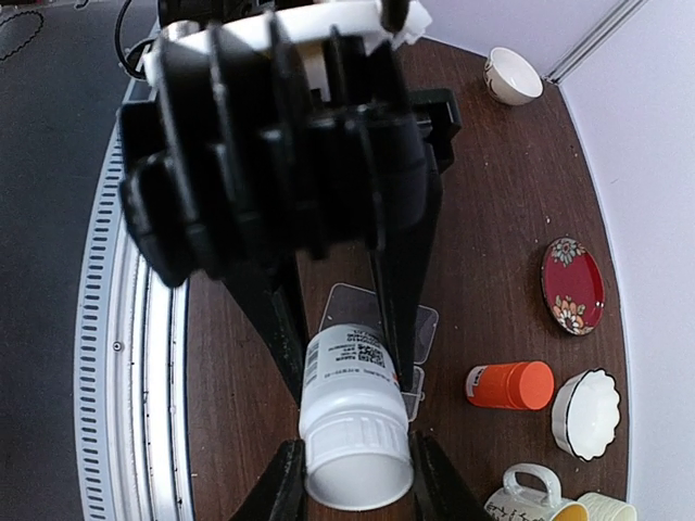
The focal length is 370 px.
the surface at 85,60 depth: 39.4 centimeters
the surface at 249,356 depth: 36.5 centimeters
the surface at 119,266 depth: 34.6 centimeters
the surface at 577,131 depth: 68.0 centimeters
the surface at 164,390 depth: 32.8 centimeters
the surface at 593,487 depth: 43.6 centimeters
